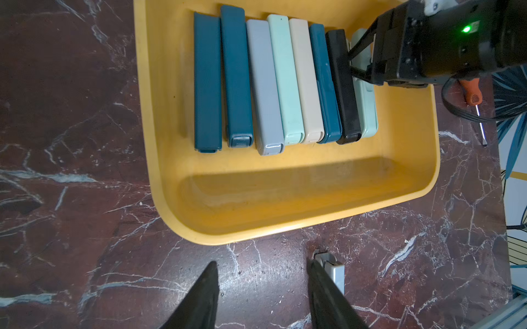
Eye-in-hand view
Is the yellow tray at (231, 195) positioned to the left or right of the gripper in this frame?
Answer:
left
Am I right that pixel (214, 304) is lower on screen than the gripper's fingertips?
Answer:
yes
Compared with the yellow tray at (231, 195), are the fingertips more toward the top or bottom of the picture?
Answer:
bottom
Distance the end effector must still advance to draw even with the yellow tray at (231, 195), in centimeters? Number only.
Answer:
12.0
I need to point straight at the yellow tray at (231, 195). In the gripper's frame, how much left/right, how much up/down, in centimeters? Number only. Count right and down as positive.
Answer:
-3.7, 4.5
